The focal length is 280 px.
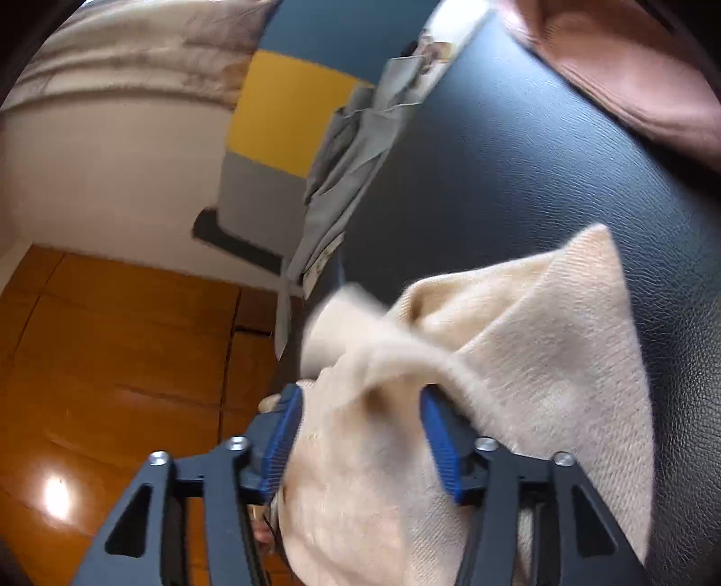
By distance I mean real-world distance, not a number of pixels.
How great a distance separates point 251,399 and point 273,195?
35.43 inches

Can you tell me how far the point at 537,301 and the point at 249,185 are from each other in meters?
1.014

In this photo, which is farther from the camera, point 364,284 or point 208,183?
point 208,183

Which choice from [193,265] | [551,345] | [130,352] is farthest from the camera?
[193,265]

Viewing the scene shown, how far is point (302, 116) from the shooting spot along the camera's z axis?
67.0 cm

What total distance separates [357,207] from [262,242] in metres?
0.809

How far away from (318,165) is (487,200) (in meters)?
0.703

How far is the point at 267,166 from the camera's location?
80.8 cm

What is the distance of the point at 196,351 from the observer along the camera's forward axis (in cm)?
120.5

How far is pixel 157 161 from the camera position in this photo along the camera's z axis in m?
0.885

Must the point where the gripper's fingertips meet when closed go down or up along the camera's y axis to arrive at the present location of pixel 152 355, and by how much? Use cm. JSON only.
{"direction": "down", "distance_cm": 16.0}

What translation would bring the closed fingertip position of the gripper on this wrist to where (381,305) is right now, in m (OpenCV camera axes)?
(0.019, -0.045, 0.120)

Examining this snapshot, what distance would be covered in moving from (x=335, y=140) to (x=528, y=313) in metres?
0.723

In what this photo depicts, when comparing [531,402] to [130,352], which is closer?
[531,402]

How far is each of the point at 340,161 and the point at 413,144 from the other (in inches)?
19.57

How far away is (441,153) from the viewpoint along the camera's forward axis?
19.8 cm

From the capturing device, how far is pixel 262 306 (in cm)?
152.6

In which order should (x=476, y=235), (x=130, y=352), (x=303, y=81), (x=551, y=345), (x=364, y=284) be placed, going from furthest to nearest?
1. (x=130, y=352)
2. (x=303, y=81)
3. (x=364, y=284)
4. (x=476, y=235)
5. (x=551, y=345)

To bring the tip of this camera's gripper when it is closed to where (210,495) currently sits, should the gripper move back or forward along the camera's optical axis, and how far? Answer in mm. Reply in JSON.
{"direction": "back", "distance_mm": 76}

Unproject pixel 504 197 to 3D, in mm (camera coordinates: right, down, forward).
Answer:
(83, -68, 134)

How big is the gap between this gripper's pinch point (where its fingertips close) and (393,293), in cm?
12.0

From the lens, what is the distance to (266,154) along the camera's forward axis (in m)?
0.776

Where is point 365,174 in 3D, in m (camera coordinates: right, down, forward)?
(0.015, -0.323, 0.578)

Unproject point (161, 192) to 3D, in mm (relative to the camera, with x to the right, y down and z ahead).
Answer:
(-969, -603, 1007)

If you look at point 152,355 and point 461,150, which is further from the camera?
point 152,355

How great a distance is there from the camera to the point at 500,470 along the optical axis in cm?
6.3

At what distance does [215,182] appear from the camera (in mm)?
1048
